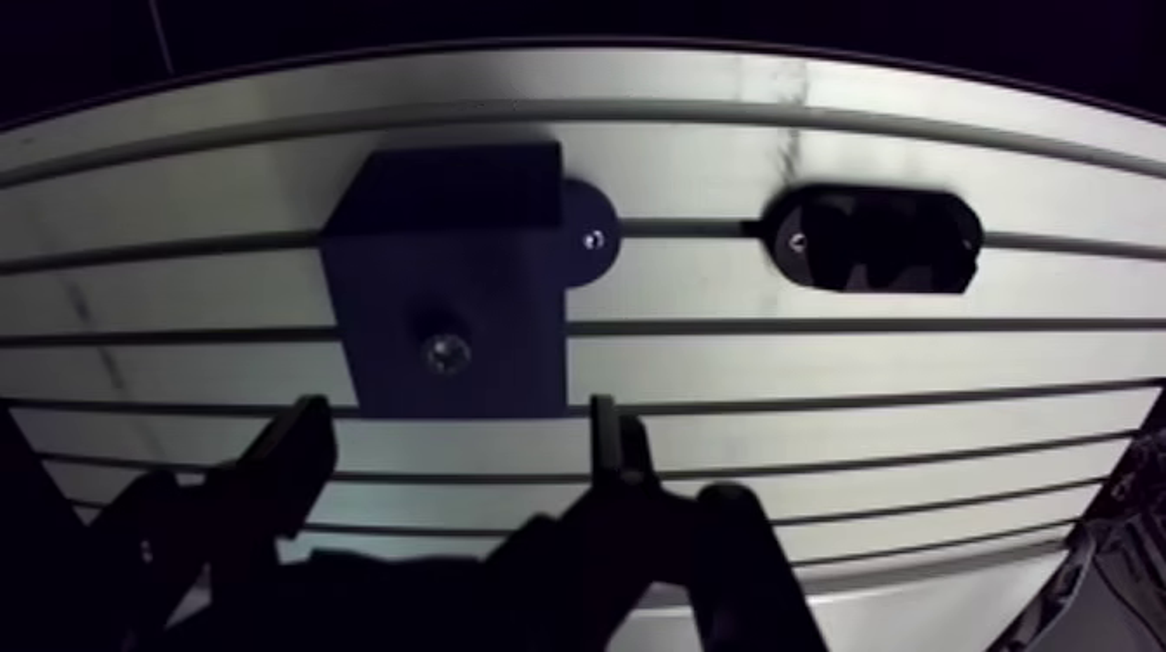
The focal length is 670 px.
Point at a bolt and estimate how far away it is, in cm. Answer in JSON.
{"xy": [446, 352], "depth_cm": 20.7}
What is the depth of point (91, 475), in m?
0.36
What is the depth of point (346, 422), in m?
0.33
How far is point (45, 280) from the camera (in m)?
0.27
